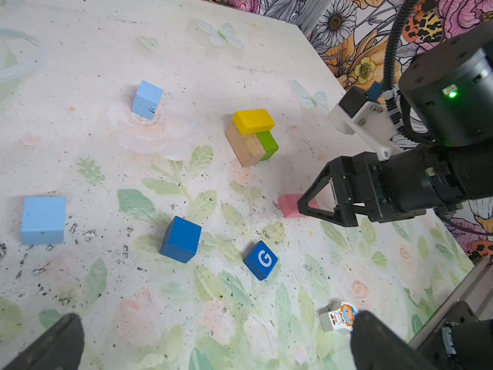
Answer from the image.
Input: how far ahead of the gripper tips is the tower along its axis
Roughly is fine.
Output: The tower: 13 in.
Input: From the tips of the fingers, how far forward along the approach axis is the dark blue cube? Roughly is fine.
Output: The dark blue cube is 6 in ahead.
Input: Side offset from my fingertips to the light blue cubes? Roughly is fine.
Output: That's 6 in left.
Input: How far to the side of the end effector does the tower lie? Roughly is fine.
Output: Just about 2 in right.
Input: Along the approach vector, what's the offset from the TCP to the light blue cubes? Roughly is fine.
Output: 5 in from the fingertips.
